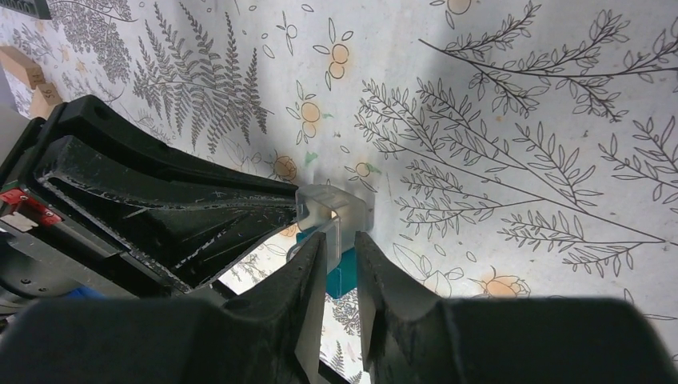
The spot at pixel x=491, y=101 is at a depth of 13.6cm.
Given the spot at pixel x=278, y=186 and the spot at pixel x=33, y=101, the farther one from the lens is the spot at pixel x=33, y=101.
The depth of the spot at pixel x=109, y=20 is 26.9cm.
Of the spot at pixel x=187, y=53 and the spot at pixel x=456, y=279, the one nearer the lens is the spot at pixel x=456, y=279.
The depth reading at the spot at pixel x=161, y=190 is 15.9cm.
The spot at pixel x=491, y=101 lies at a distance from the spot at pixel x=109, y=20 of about 29.4cm.
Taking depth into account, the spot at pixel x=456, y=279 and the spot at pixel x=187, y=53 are 22.0cm apart.
